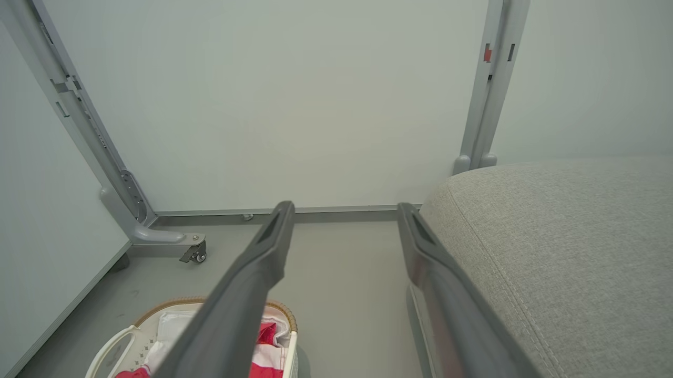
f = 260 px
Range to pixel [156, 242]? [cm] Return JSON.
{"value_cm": 71.4}
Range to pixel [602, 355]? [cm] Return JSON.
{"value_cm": 18.0}
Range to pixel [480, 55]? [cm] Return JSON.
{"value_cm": 55.7}
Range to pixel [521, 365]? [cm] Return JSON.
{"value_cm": 5.2}
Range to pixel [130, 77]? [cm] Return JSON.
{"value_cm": 60.6}
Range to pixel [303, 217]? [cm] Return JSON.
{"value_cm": 88.2}
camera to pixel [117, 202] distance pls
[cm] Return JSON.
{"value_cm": 66.0}
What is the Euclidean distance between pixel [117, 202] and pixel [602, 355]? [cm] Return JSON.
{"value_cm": 91.3}
